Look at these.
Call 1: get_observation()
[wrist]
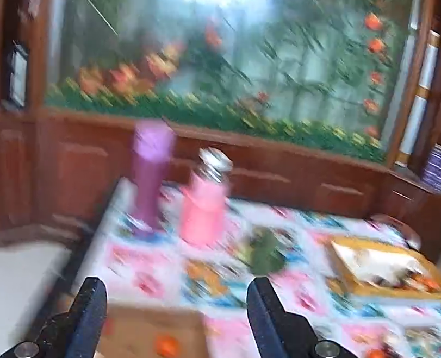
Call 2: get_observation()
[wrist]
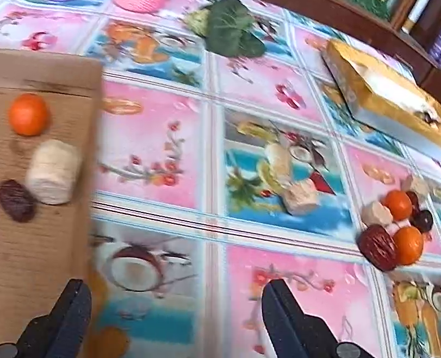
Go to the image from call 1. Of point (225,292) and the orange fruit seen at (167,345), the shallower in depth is the orange fruit seen at (167,345).
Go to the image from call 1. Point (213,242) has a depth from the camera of 69.2 cm.
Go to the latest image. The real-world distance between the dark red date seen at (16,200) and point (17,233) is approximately 1.9 cm.
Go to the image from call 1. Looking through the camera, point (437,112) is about 156.0 cm away.
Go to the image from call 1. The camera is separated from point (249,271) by 63.0 cm.
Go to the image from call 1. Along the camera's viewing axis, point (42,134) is 140.6 cm out.
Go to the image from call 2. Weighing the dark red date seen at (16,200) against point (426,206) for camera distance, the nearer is the dark red date seen at (16,200).
